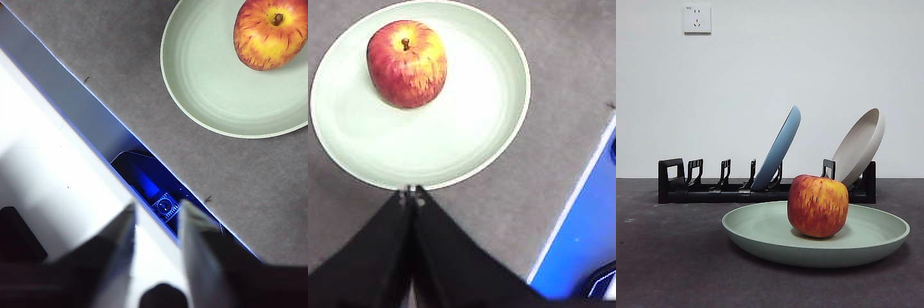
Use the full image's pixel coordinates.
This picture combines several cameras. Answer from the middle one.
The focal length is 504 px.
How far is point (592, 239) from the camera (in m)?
1.08
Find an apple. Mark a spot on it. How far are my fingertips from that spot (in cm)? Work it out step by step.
Where the fingertips would meet: pixel (410, 203), depth ≈ 13.3 cm
Apple: pixel (407, 63), depth ≈ 42.6 cm
Ahead = object depth − fingertip depth = 42.6 − 13.3 = 29.3 cm
Right of the fingertips ≈ -0.3 cm
Down from the fingertips ≈ -5.8 cm
Straight-line distance = √(ahead² + right² + down²) = √(29.3² + (-0.3)² + (-5.8)²) = 29.9 cm
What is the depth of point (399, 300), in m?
0.11
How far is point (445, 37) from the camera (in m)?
0.50
